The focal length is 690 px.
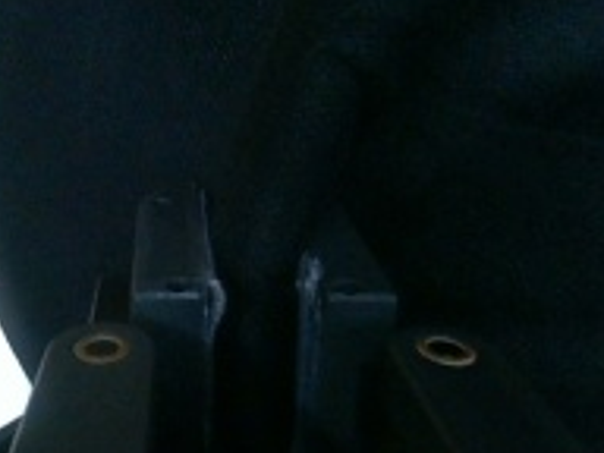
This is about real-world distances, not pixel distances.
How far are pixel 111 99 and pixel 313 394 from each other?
8.7cm

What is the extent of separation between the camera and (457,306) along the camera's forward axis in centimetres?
14.5

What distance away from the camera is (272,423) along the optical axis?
0.090m

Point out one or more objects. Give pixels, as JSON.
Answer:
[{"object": "cap", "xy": [520, 73]}]

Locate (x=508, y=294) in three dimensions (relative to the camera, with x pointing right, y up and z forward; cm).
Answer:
(3.9, -1.3, 14.5)

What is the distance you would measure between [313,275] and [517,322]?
7.3cm

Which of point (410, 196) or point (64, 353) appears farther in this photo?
point (410, 196)

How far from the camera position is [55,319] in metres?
0.151

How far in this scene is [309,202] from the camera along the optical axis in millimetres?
95

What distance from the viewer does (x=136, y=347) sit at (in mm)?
72

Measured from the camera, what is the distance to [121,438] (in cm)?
5.9

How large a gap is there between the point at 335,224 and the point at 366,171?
0.052 metres

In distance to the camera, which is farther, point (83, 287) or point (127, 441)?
point (83, 287)

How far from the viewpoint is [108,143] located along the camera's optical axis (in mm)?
144

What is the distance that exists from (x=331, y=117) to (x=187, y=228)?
0.025m

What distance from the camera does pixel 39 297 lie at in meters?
0.150

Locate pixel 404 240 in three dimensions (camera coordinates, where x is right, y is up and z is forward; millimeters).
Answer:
(20, -3, 147)

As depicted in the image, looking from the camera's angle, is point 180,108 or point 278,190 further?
point 180,108
